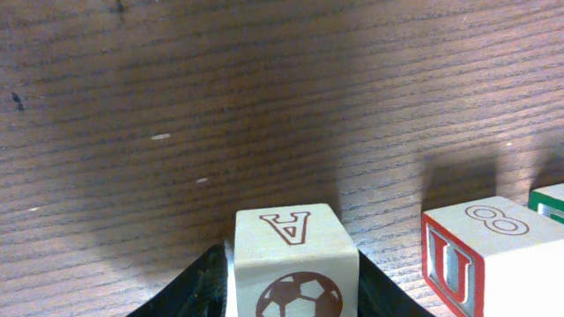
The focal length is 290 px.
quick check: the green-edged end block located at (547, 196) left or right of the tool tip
right
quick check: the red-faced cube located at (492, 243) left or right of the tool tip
right
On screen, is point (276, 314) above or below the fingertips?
below
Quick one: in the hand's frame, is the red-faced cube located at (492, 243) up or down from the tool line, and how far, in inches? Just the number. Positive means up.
0.6
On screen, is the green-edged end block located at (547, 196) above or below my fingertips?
above
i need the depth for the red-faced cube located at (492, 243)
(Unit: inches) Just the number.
3.1
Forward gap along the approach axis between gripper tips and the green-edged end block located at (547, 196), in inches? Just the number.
0.6
